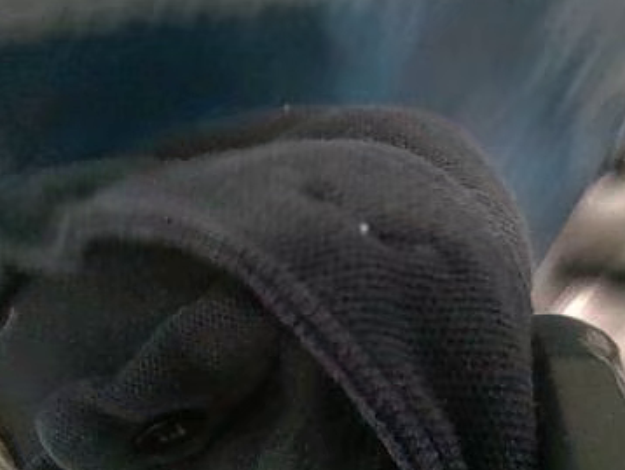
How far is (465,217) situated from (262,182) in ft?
0.069

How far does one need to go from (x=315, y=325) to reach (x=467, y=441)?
1.8cm

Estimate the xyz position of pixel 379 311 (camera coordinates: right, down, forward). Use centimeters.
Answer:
(0.6, 0.7, 6.2)

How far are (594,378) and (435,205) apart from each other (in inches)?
0.97

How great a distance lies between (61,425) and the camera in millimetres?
92

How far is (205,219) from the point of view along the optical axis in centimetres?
7.0

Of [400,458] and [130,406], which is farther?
[130,406]

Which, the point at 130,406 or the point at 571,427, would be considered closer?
the point at 571,427

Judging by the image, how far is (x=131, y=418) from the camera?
88 millimetres

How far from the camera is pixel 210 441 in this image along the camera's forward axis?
8.9 cm

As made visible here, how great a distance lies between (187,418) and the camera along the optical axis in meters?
0.086

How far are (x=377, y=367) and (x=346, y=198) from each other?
18 mm

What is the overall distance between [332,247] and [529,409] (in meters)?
0.024

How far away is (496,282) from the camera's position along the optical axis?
68mm

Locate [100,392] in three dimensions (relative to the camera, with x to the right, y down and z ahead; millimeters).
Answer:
(-26, 19, 88)

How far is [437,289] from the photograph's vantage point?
6.5 cm

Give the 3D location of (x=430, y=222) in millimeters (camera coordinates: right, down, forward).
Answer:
(12, -1, 68)

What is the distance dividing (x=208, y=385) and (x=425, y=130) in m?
0.042

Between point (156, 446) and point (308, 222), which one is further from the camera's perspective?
point (156, 446)

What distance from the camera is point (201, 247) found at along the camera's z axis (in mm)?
69

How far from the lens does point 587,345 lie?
7.6cm
